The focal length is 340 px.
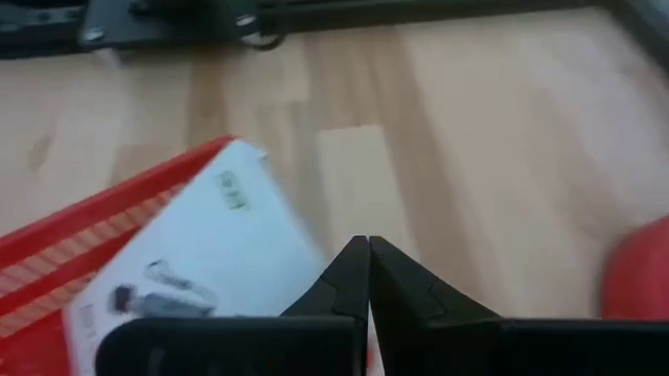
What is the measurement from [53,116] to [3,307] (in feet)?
0.476

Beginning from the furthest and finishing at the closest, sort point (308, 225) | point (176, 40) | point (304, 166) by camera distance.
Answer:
point (176, 40) > point (304, 166) > point (308, 225)

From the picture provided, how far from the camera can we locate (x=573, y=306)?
0.580 ft

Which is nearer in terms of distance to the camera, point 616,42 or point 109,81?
point 109,81

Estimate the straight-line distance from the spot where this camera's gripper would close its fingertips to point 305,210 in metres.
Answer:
0.099

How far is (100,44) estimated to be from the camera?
24.0 centimetres

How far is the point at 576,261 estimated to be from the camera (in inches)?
7.46

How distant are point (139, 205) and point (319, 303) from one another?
0.128 m

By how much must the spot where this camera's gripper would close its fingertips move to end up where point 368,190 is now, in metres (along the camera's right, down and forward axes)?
(0.009, -0.018, 0.101)

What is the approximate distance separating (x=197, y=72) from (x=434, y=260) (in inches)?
8.67

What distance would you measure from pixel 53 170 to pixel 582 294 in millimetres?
321

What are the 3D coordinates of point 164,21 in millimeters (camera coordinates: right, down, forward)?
(-128, -126, 250)

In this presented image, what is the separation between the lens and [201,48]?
0.276m

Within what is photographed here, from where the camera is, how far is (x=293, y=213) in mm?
203

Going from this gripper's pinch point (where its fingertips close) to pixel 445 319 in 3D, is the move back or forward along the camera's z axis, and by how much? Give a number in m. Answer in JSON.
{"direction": "back", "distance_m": 0.051}

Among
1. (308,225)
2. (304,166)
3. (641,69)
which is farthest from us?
(641,69)

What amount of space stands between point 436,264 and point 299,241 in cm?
9.0

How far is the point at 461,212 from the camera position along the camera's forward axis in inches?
8.03

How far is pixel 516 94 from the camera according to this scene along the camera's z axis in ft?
0.836

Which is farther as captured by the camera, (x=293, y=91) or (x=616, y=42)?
(x=616, y=42)

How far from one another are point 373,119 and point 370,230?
0.085m

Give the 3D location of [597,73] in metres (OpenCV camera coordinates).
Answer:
(0.208, -0.093, 0.268)

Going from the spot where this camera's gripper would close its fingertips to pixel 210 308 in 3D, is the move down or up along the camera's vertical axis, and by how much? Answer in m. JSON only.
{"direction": "down", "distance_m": 0.027}

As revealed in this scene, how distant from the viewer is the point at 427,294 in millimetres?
67

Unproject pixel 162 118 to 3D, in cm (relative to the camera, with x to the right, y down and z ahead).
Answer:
(-12.2, -5.0, 23.7)

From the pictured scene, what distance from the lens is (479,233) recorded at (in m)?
0.197

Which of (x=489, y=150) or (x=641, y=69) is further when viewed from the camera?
(x=641, y=69)
